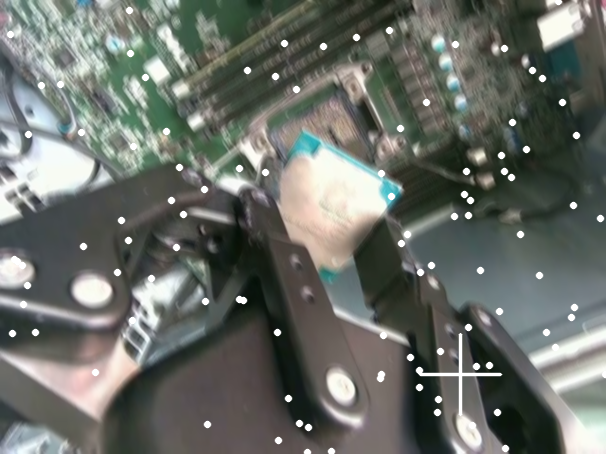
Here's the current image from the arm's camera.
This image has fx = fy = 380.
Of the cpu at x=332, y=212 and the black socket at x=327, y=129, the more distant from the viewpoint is the black socket.
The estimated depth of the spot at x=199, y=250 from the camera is 0.110 metres.
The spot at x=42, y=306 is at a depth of 0.055 metres.
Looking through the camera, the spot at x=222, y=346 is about 0.067 metres away.
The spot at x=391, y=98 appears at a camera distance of 0.250 metres.
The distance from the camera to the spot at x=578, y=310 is 0.172 metres.
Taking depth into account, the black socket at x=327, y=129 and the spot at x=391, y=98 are 0.047 metres apart.
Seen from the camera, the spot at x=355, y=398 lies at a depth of 0.062 metres.
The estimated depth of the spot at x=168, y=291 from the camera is 0.339 metres.
